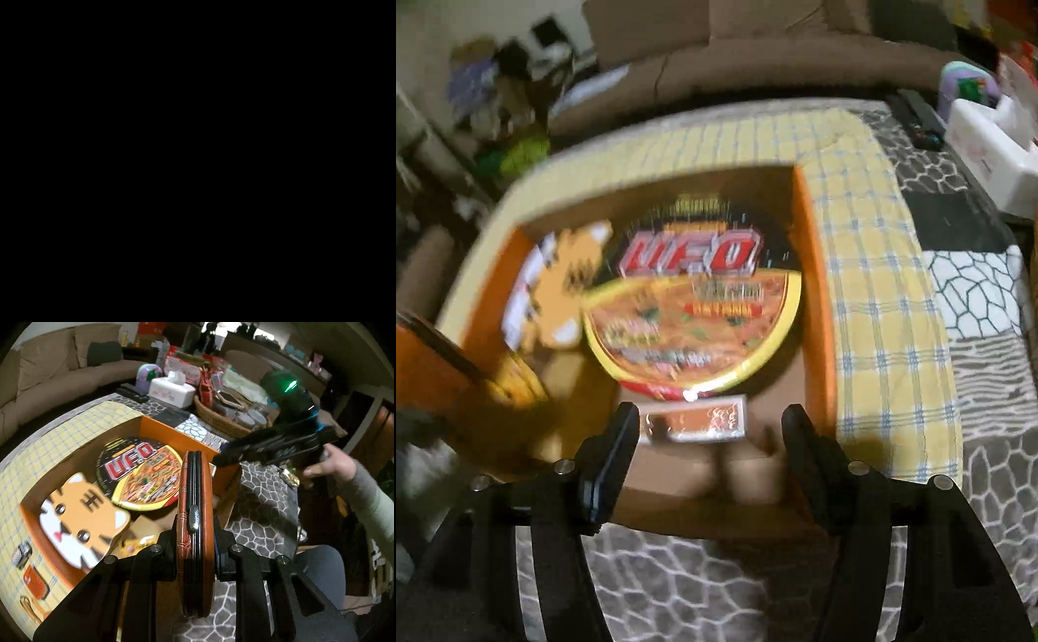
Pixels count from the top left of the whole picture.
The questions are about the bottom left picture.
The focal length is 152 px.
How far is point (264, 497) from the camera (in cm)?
37.5
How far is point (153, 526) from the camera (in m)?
0.183
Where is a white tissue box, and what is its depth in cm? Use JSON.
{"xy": [172, 391], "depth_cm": 48.3}
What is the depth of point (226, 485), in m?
0.308
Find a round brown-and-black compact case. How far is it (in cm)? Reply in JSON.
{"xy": [196, 519], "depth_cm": 8.9}
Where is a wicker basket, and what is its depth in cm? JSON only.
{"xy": [221, 418], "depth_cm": 44.2}
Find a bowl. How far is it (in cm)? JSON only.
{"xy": [140, 477], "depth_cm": 23.3}
